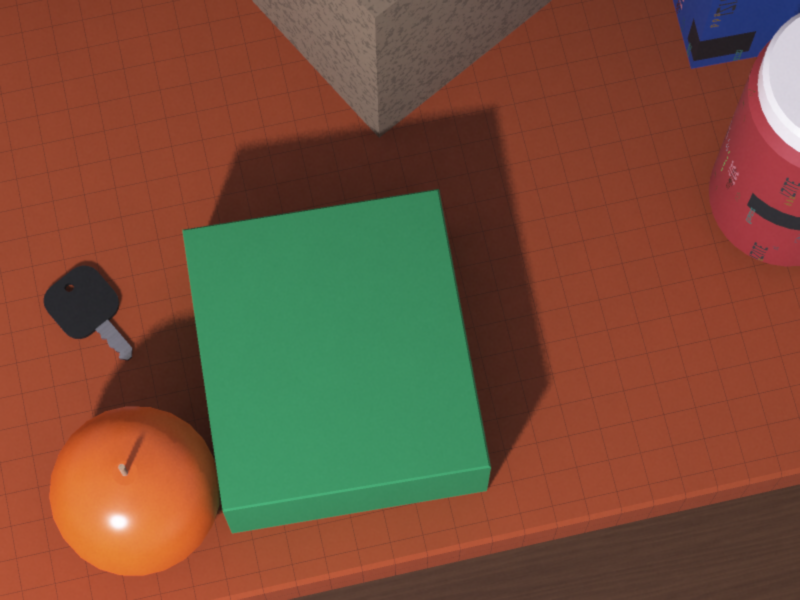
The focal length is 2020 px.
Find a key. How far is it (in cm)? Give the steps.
Location: (86, 308)
Edge pixels: (61, 278), (129, 358)
Size in the image = sqrt((129 - 61)^2 + (358 - 278)^2) = 105 px
Actual size ≈ 4.7 cm
Depth = focal length * actual size / size in the image = 2020 * 4.7 / 105 = 90.4 cm
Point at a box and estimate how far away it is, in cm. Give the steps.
Location: (335, 361)
Edge pixels: (310, 209), (360, 511)
Size in the image = sqrt((360 - 310)^2 + (511 - 209)^2) = 306 px
Actual size ≈ 12.5 cm
Depth = focal length * actual size / size in the image = 2020 * 12.5 / 306 = 82.5 cm
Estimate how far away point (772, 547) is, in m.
1.61
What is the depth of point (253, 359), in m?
0.81
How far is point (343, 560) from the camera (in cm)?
83.1
